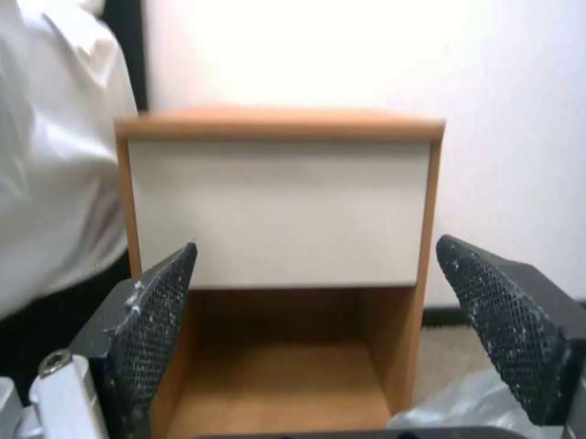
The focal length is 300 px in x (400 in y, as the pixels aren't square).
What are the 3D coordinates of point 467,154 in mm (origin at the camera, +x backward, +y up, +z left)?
(-704, 127, -423)

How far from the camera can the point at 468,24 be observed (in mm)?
612

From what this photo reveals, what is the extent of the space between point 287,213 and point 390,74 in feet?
1.38

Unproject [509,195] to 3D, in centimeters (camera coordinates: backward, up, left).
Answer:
(-74.0, 5.6, -55.3)

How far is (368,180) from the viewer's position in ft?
1.22

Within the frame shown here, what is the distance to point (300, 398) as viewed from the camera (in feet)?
1.78

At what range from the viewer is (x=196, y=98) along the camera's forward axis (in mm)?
639

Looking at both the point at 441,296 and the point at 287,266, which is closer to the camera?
the point at 287,266

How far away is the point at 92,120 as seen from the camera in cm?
39.1

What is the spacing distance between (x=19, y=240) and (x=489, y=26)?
822mm

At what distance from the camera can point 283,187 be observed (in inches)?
14.59

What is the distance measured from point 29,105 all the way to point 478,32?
0.77 metres

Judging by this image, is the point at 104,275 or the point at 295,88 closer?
the point at 104,275

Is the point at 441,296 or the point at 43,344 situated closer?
the point at 43,344

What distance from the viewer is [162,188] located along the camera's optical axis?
14.24 inches

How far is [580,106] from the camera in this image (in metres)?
0.67

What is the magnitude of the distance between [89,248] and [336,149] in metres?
0.33
